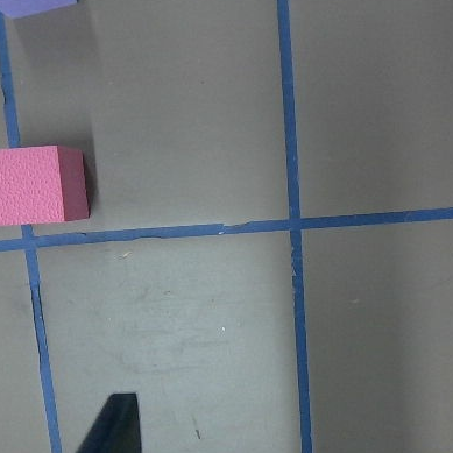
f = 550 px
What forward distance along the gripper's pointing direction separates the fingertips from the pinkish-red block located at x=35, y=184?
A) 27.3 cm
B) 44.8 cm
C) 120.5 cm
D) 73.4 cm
A
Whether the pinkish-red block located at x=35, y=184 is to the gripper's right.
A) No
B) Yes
A
